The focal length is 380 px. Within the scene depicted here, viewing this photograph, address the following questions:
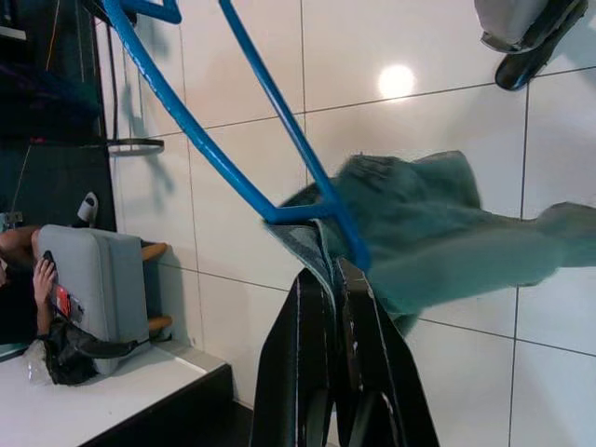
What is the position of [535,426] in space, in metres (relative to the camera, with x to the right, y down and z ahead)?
(0.502, 0.440, 0.811)

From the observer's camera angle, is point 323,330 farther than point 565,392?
No

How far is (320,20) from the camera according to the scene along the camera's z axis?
1023 mm

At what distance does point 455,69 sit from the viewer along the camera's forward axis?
839 millimetres

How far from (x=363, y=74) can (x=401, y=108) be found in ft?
0.462

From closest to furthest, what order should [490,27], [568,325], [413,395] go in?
1. [413,395]
2. [490,27]
3. [568,325]

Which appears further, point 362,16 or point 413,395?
point 362,16

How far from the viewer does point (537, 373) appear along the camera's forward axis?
0.796 metres

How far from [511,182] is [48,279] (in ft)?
5.301

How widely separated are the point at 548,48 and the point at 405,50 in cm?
30.3

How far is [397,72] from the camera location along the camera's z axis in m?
0.920

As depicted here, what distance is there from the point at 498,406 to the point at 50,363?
4.592 ft

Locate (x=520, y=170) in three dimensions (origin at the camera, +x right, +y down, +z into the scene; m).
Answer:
(0.451, -0.104, 0.778)

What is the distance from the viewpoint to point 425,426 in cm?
6.4

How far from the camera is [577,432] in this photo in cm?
76.4

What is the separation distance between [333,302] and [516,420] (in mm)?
980

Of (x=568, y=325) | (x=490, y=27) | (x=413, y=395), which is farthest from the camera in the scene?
(x=568, y=325)

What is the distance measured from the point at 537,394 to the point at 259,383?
3.117ft

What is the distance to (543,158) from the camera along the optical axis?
75.6 cm

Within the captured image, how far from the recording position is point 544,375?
789 mm

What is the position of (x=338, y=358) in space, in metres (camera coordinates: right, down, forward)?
(0.007, 0.027, 0.076)

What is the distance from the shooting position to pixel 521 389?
2.691 feet
